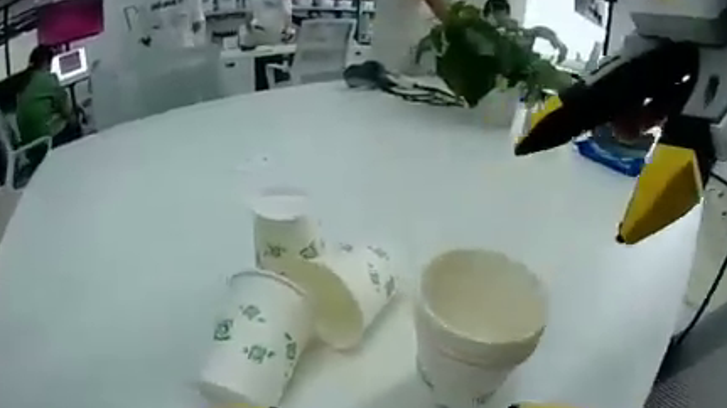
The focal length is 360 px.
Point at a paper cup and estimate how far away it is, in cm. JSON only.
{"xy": [351, 282], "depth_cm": 23.8}
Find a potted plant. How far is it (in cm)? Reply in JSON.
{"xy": [490, 66], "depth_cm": 71.8}
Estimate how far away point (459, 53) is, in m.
0.735
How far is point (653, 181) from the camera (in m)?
0.118
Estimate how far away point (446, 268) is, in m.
0.207
